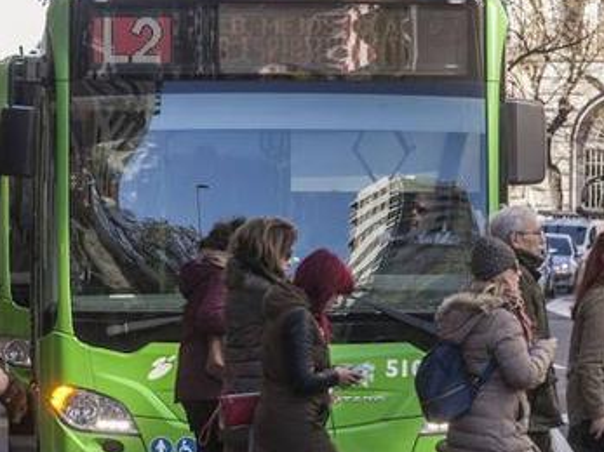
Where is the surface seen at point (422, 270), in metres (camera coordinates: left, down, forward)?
(-0.66, 0.24, 14.41)

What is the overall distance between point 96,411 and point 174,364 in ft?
1.63

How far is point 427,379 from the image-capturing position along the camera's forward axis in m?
10.3

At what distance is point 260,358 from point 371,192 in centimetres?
317

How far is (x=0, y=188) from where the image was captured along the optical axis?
21784 millimetres

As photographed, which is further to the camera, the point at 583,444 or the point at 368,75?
the point at 368,75

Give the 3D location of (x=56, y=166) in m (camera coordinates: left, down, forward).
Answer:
(1.36, -0.33, 14.52)

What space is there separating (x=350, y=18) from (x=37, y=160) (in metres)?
1.96

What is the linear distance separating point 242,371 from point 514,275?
5.56ft

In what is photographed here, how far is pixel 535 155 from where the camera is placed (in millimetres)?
14675

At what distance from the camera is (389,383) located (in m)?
14.3

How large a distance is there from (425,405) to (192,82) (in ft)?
15.2

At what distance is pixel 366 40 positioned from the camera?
14727 millimetres

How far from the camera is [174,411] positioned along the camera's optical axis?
14.2 m

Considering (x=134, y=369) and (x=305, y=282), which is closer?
(x=305, y=282)

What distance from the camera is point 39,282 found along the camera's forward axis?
48.5 ft

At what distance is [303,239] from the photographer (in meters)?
14.3

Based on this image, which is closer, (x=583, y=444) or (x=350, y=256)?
(x=583, y=444)

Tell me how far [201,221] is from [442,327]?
4.10 m

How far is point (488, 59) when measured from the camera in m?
14.7

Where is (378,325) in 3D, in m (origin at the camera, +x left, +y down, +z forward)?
(-0.42, 0.55, 14.34)
